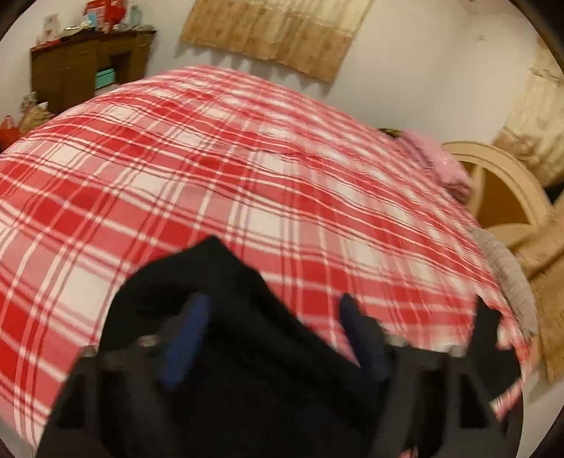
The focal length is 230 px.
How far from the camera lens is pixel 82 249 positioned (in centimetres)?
14.6

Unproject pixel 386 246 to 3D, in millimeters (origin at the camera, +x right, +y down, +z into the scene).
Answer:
(185, 29, 367)

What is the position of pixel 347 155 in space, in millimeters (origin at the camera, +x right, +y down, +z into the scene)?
(190, -215, 611)

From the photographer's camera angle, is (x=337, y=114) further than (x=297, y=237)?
Yes

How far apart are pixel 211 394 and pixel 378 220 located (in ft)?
1.318

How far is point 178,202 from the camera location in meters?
0.244

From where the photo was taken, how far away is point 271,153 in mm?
421

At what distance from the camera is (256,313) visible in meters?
0.173

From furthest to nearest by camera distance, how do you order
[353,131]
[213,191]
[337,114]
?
[337,114] → [353,131] → [213,191]

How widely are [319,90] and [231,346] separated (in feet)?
7.455

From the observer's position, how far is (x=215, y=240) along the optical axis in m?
0.212

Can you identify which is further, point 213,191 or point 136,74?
point 136,74

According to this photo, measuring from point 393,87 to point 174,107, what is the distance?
2.247 m

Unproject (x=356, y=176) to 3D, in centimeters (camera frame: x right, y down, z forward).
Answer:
(18.3, -12.9, 52.0)

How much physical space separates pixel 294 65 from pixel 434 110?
1.432 m

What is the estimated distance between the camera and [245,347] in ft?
0.515

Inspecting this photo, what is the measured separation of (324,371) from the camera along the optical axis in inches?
6.24

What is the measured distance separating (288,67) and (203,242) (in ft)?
7.044

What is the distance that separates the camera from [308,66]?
1655 mm

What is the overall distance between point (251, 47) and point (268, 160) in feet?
6.161

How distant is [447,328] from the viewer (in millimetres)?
285

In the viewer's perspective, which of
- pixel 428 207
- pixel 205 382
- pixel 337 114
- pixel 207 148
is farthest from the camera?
pixel 337 114
